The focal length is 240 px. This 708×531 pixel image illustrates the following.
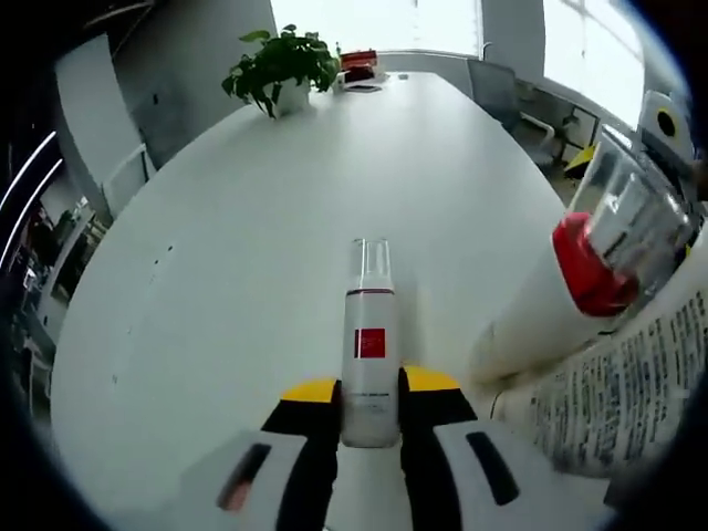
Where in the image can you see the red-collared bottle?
[589,266]

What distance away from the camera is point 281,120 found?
0.597 metres

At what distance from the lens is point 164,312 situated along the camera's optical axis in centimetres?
21.3

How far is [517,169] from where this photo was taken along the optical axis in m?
0.299

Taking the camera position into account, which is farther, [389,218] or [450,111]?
[450,111]

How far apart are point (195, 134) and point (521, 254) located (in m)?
3.171

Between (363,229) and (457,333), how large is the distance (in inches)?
5.60

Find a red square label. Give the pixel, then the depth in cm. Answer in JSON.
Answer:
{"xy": [370, 354], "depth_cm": 10.3}

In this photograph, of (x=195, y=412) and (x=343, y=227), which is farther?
(x=343, y=227)

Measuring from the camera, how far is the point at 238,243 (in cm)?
26.3

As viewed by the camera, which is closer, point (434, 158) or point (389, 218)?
point (389, 218)

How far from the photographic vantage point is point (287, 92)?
0.555 meters

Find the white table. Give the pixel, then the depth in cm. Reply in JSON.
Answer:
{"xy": [277, 221], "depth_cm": 27.6}

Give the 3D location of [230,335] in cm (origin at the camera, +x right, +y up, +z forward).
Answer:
(-12.0, -6.7, 18.9)

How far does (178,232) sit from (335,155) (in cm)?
30.3

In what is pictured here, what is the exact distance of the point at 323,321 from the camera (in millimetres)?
190

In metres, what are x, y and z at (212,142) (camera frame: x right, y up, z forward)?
(-0.519, 0.437, 0.628)

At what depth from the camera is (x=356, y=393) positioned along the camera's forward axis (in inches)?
3.73

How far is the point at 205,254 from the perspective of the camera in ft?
0.854

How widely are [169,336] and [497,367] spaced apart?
30.9 centimetres

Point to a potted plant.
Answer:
(282, 64)
